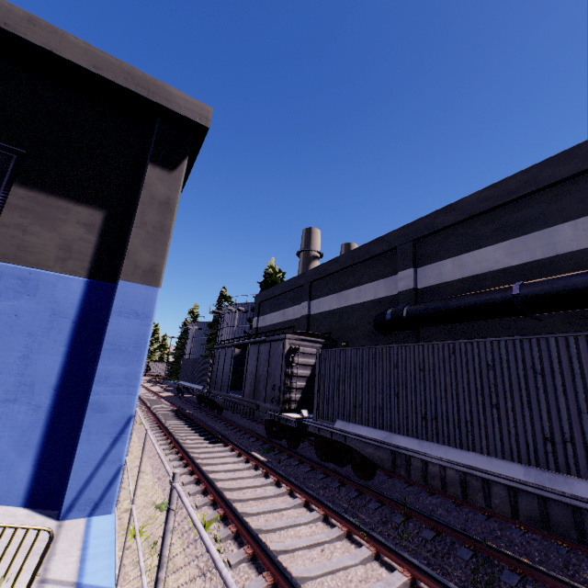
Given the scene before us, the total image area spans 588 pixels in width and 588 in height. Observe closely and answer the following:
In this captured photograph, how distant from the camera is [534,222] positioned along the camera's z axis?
34.1 ft

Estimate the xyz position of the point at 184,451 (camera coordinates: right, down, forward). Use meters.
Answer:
(-3.84, 5.51, 10.27)

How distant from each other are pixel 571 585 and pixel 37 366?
10606 mm

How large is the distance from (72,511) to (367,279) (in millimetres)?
15055

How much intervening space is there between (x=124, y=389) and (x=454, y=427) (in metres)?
7.62

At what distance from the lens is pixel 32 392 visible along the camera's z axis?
20.8ft

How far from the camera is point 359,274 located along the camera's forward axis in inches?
698

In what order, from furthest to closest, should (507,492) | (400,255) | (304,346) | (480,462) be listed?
(400,255)
(304,346)
(480,462)
(507,492)

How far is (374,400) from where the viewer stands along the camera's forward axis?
881 centimetres

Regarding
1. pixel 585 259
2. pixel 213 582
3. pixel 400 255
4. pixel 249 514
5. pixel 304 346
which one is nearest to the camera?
pixel 213 582

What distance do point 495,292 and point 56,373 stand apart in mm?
12463

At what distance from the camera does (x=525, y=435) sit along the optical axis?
5570 millimetres

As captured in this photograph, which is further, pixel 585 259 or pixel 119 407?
pixel 585 259

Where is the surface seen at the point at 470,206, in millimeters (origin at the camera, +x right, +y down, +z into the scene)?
(7379, -3661, 12266)

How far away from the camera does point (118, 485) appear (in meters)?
6.40

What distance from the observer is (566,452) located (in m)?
5.05

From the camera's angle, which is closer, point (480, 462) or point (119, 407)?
point (480, 462)

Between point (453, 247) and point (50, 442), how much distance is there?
1478cm

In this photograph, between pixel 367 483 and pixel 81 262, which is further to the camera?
pixel 367 483

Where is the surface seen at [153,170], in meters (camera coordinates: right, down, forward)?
(-3.88, -3.42, 8.14)

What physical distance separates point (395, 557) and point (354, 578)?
33.4 inches

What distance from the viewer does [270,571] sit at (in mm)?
4492

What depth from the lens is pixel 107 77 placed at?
748 cm
